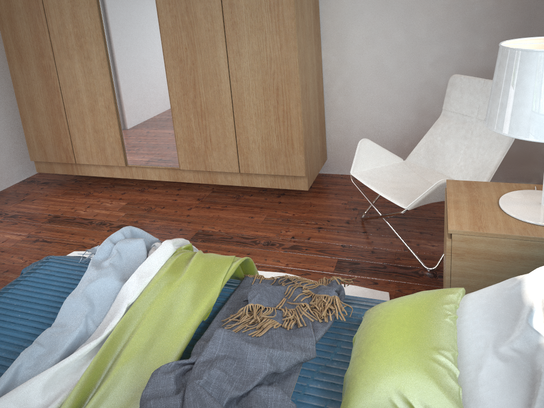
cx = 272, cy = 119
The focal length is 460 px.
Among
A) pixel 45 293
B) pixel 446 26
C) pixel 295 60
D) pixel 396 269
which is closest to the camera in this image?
pixel 45 293

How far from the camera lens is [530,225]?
155 cm

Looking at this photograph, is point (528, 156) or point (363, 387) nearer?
point (363, 387)

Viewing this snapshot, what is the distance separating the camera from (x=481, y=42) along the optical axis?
286 centimetres

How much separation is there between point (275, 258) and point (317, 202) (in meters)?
0.69

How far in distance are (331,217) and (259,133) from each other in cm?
67

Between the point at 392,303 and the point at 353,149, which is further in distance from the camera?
the point at 353,149

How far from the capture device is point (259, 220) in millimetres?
2829

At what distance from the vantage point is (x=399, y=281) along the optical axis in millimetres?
2138

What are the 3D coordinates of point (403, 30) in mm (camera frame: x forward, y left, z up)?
(2989, -848, 579)

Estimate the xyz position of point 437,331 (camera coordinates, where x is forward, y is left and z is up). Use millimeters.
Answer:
(1137, -406, -520)

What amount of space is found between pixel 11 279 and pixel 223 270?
1426 millimetres

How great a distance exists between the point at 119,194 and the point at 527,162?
2.80 meters

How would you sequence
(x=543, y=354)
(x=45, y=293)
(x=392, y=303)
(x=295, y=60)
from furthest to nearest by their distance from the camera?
(x=295, y=60)
(x=45, y=293)
(x=392, y=303)
(x=543, y=354)

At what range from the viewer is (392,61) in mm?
3068

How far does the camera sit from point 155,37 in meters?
2.93

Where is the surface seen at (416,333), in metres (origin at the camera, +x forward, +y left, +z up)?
(1.14, -0.35, -0.52)

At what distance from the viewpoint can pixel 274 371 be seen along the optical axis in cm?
117

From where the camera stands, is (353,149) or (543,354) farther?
(353,149)

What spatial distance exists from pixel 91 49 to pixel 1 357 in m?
2.08

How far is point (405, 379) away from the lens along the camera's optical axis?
103 centimetres

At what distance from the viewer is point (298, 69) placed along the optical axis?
267cm

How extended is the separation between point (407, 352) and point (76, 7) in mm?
2836
